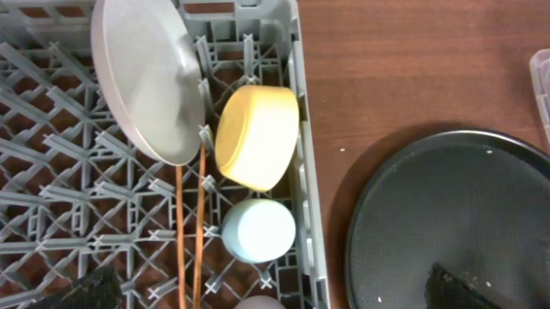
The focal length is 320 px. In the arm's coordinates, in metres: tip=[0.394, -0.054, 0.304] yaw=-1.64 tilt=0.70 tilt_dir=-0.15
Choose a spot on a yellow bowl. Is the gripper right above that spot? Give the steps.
Yellow bowl: at (258, 135)
Spot straight below the gripper: (259, 257)
Gap right in the image: about -0.003 m
Gap up in the image: about 0.111 m
Image right, in the arm's axes = (cos(yaw), sin(yaw)) = (cos(-1.64), sin(-1.64)) = (-0.069, -0.998)
Image up, in the arm's axes = (-sin(yaw), cos(yaw)) = (0.998, -0.069)
Move = gap right * image right + gap up * image up = -0.003 * (-0.069, -0.998) + 0.111 * (0.998, -0.069) = (0.111, -0.005) m
Goal = tip + move = (0.394, -0.054) + (0.111, -0.005) = (0.505, -0.059) m
Distance to move = sqrt(0.111^2 + (-0.005)^2) = 0.111 m
Lined up (within 0.02 m)? 0.111 >= 0.02, so no
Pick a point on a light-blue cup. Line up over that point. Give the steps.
Light-blue cup: at (258, 228)
Spot straight below the gripper: (259, 257)
Gap right in the image: about -0.001 m
Gap up in the image: about 0.027 m
Image right, in the arm's axes = (cos(yaw), sin(yaw)) = (cos(-1.64), sin(-1.64)) = (-0.069, -0.998)
Image up, in the arm's axes = (-sin(yaw), cos(yaw)) = (0.998, -0.069)
Move = gap right * image right + gap up * image up = -0.001 * (-0.069, -0.998) + 0.027 * (0.998, -0.069) = (0.027, -0.001) m
Goal = tip + move = (0.394, -0.054) + (0.027, -0.001) = (0.421, -0.055) m
Distance to move = sqrt(0.027^2 + (-0.001)^2) = 0.027 m
Lined up before the move (within 0.02 m)? 0.027 >= 0.02, so no
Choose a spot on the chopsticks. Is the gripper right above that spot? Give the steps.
Chopsticks: at (199, 248)
Spot straight below the gripper: (259, 257)
Gap right in the image: about -0.069 m
Gap up in the image: about 0.008 m
Image right, in the arm's axes = (cos(yaw), sin(yaw)) = (cos(-1.64), sin(-1.64)) = (-0.069, -0.998)
Image up, in the arm's axes = (-sin(yaw), cos(yaw)) = (0.998, -0.069)
Move = gap right * image right + gap up * image up = -0.069 * (-0.069, -0.998) + 0.008 * (0.998, -0.069) = (0.013, 0.068) m
Goal = tip + move = (0.394, -0.054) + (0.013, 0.068) = (0.407, 0.014) m
Distance to move = sqrt(0.013^2 + 0.068^2) = 0.069 m
Lined up (within 0.02 m)? 0.069 >= 0.02, so no
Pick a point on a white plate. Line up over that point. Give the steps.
White plate: at (147, 82)
Spot straight below the gripper: (259, 257)
Gap right in the image: about -0.122 m
Gap up in the image: about 0.178 m
Image right, in the arm's axes = (cos(yaw), sin(yaw)) = (cos(-1.64), sin(-1.64)) = (-0.069, -0.998)
Image up, in the arm's axes = (-sin(yaw), cos(yaw)) = (0.998, -0.069)
Move = gap right * image right + gap up * image up = -0.122 * (-0.069, -0.998) + 0.178 * (0.998, -0.069) = (0.186, 0.109) m
Goal = tip + move = (0.394, -0.054) + (0.186, 0.109) = (0.580, 0.055) m
Distance to move = sqrt(0.186^2 + 0.109^2) = 0.216 m
Lined up before the move (within 0.02 m)? 0.216 >= 0.02, so no
